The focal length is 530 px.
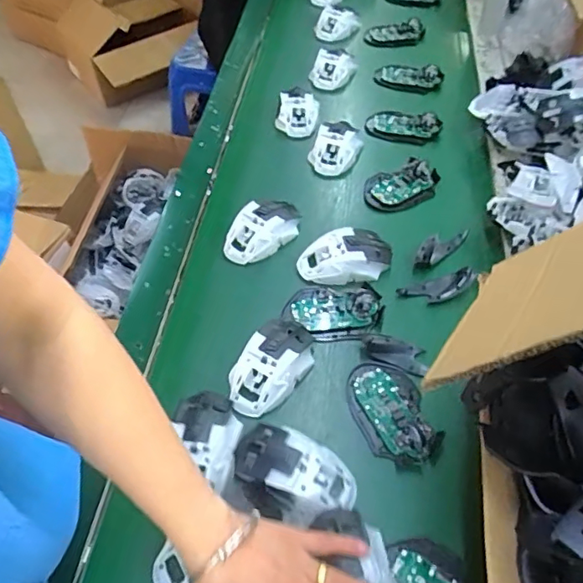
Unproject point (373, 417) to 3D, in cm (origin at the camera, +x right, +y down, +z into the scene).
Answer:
(8.3, 12.8, 54.1)

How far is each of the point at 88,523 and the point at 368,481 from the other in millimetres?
300

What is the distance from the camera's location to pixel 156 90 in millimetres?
1891

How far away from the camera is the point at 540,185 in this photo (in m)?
0.695

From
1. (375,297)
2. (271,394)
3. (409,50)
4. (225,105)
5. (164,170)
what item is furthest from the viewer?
(164,170)

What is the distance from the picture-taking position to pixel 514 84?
0.831 meters

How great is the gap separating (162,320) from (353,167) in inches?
13.96

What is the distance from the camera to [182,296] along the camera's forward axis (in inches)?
26.58

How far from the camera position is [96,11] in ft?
6.417

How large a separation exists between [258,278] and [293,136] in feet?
0.909

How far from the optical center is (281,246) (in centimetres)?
67.9

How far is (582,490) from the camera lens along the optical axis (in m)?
0.329

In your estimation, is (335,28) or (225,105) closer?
(225,105)

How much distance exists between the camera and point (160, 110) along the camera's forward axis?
1.905m

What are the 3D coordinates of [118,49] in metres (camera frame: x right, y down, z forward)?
(-0.602, -0.841, 1.856)

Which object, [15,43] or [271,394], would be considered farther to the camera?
[15,43]

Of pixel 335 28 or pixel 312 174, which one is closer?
pixel 312 174

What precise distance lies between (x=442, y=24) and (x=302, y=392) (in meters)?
0.795

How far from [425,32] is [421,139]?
319mm

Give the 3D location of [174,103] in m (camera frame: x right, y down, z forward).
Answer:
(-0.384, -0.618, 1.754)

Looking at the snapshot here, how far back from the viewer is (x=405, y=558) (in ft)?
1.507

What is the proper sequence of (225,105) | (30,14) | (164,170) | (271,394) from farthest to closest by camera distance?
(30,14)
(164,170)
(225,105)
(271,394)

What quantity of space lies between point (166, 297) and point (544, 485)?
0.453 metres
